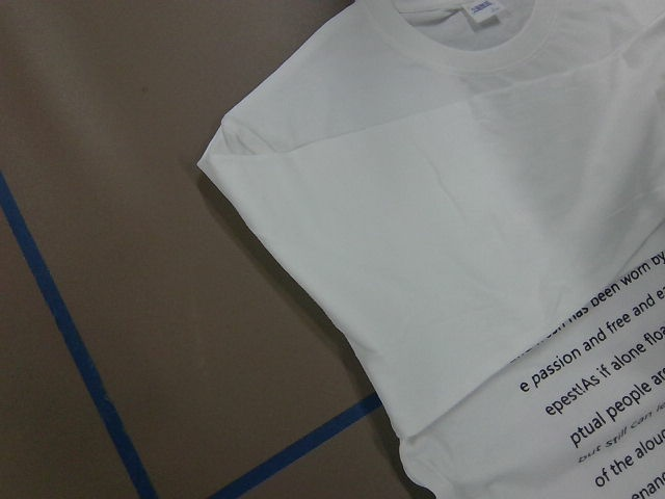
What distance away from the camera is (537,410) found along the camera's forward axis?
0.331 m

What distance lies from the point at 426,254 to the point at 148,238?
201mm

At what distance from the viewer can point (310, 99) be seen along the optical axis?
1.249 feet

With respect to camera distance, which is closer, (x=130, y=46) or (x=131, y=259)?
(x=131, y=259)

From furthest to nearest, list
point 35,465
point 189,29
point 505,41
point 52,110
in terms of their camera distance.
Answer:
point 505,41
point 189,29
point 52,110
point 35,465

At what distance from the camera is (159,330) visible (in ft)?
1.074

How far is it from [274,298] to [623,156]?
1.000 ft

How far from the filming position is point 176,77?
375 millimetres

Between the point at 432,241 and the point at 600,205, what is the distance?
14.0 cm

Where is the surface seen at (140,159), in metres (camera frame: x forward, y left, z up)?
(0.355, 0.141, 0.068)

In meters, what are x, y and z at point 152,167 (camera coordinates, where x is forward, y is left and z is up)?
(0.355, 0.133, 0.062)

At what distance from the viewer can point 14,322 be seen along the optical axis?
32.0cm

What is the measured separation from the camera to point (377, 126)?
381 millimetres

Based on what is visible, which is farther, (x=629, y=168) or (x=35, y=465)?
(x=629, y=168)

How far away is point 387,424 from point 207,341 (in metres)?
0.134

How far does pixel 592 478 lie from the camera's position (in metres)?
0.328

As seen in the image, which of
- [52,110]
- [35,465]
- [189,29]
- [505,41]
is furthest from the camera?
[505,41]

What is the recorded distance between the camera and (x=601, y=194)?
15.05 inches

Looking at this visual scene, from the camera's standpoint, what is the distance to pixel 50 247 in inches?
13.14

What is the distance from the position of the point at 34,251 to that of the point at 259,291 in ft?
0.513

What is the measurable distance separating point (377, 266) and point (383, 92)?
0.144 metres

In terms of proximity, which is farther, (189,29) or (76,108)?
(189,29)

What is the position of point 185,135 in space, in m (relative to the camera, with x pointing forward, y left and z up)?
(0.364, 0.111, 0.088)
